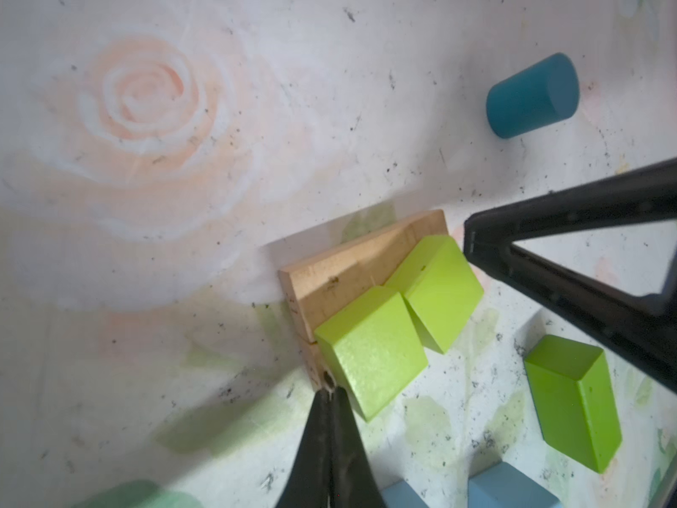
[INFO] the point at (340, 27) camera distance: 11.7cm
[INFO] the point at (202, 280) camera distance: 9.6cm
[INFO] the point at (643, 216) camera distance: 7.7cm
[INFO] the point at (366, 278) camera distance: 10.9cm
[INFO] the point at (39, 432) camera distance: 7.9cm
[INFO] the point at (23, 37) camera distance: 7.4cm
